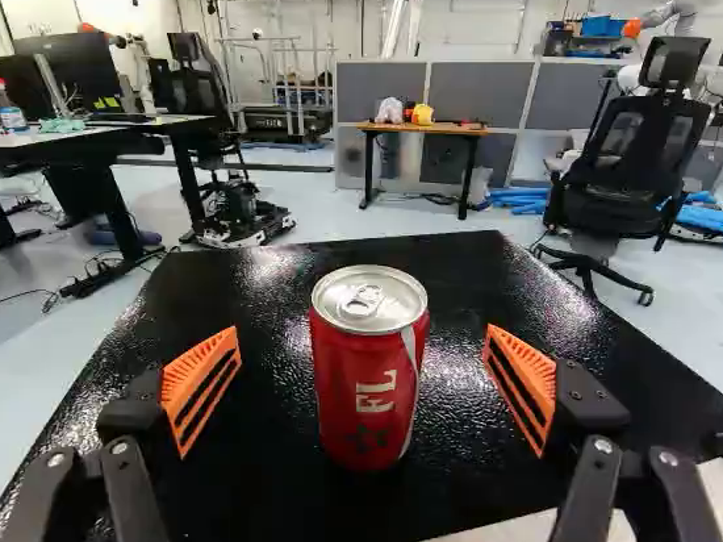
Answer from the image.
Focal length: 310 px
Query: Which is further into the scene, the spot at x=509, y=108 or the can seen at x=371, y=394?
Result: the spot at x=509, y=108
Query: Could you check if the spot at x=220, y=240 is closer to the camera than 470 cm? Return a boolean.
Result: true
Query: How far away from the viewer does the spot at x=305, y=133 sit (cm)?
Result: 532.9 cm
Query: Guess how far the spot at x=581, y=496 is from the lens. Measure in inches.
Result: 3.6 in
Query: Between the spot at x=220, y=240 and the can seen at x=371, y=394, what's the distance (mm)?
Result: 2116 mm
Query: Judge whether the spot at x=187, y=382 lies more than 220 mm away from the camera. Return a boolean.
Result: false
